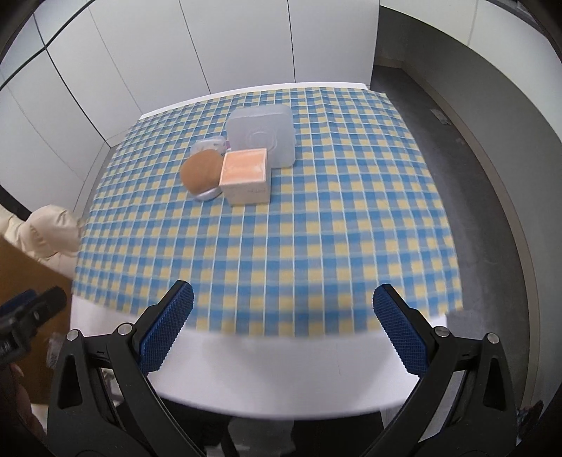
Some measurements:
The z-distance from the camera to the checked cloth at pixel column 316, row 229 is 8.9 in.
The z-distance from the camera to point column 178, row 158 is 11.8 in.
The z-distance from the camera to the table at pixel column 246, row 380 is 6.4 in.
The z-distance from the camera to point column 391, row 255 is 8.0 in.
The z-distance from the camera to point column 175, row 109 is 14.9 in.
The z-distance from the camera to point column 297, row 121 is 12.1 in.
